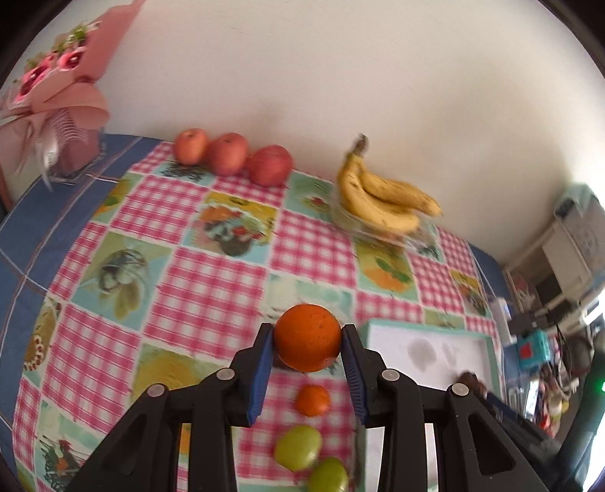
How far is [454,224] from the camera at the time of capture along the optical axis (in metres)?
0.528

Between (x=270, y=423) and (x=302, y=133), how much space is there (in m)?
0.457

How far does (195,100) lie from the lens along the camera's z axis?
0.370m

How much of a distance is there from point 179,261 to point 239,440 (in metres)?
0.218

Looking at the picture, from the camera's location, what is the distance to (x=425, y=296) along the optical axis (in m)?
0.353

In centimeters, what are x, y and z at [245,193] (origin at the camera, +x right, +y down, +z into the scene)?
(-9.4, -8.8, 38.1)

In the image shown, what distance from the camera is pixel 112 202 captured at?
28.1 cm

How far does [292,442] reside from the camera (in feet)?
0.514

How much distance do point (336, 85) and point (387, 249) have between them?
0.309 metres

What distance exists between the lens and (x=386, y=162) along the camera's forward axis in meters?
0.442

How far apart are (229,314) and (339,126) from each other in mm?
371

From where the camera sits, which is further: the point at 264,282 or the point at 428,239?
the point at 428,239

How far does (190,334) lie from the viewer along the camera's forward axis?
8.67 inches

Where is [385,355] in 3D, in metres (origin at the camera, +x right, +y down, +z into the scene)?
(0.108, 0.140, 0.271)

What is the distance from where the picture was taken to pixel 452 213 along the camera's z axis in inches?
19.84

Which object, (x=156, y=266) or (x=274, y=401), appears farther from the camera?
(x=156, y=266)

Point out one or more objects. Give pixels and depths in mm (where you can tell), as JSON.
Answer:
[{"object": "pink bouquet", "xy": [51, 100]}, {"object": "white tray", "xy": [436, 351], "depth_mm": 296}]

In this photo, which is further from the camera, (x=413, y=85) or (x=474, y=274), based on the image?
(x=474, y=274)
